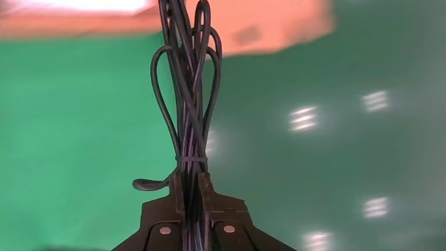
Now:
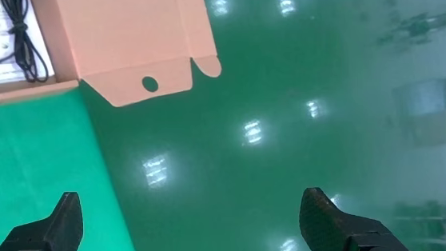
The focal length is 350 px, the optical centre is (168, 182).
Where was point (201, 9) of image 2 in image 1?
out of view
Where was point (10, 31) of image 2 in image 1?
out of view
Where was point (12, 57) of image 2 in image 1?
out of view
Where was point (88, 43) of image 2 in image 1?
out of view
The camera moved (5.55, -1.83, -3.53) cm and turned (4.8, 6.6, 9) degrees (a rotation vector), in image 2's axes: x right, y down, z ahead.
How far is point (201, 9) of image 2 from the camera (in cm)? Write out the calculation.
Match in image 1: out of view, so can't triangulate
Depth ≈ 51.6 cm
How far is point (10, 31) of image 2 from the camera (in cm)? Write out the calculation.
Match in image 1: out of view, so can't triangulate
Depth ≈ 40.0 cm
